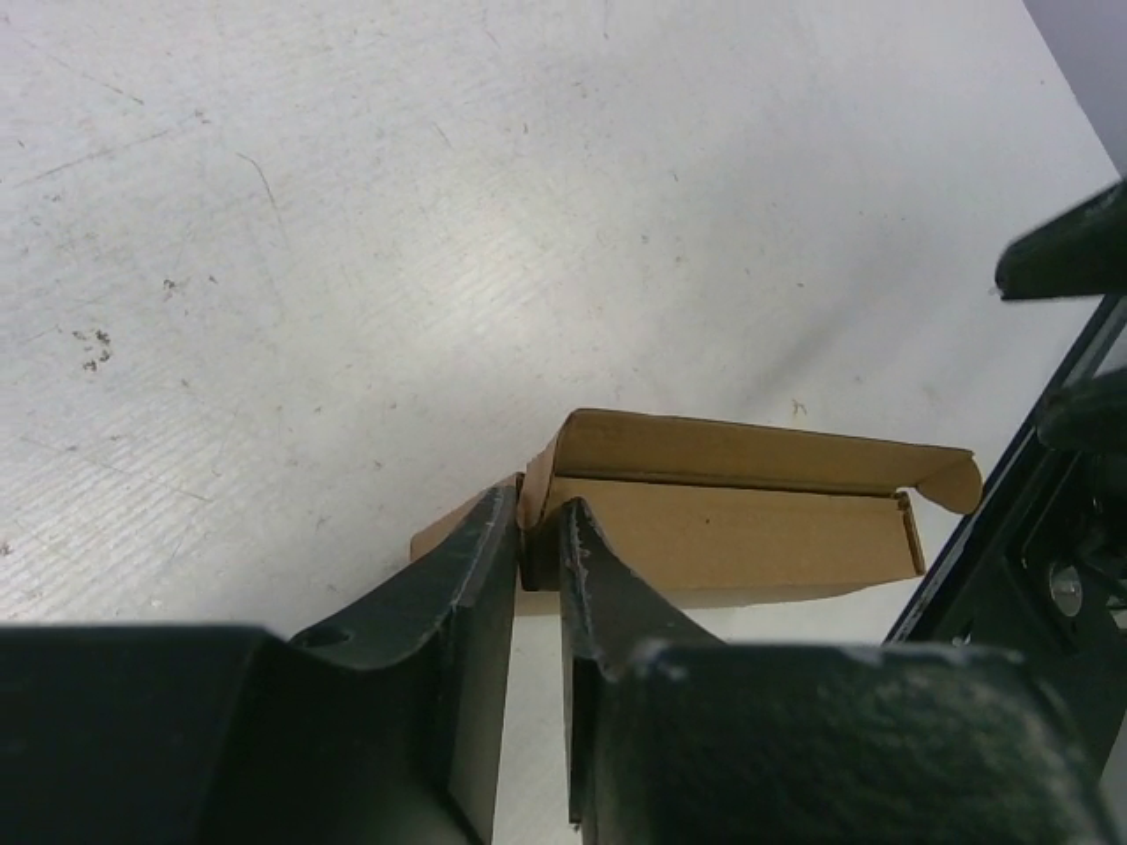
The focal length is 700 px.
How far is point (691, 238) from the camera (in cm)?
29.7
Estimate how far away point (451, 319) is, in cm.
23.8
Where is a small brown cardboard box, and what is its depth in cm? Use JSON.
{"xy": [707, 506], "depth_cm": 17.2}
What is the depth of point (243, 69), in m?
0.22
